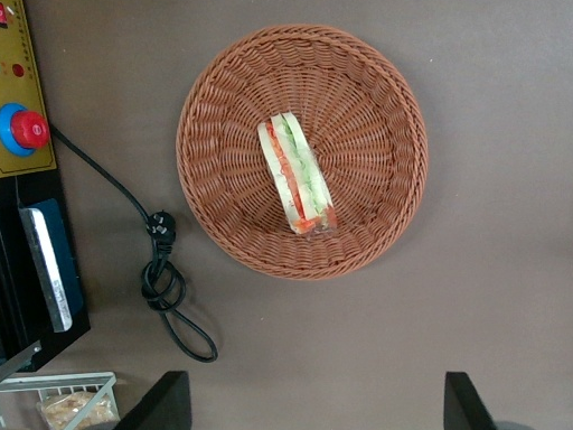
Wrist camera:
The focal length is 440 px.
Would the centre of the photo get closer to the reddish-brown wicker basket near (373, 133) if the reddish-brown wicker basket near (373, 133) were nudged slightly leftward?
Yes.
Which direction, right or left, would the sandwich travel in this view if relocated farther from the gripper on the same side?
Left.
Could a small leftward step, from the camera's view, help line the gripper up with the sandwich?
Yes.
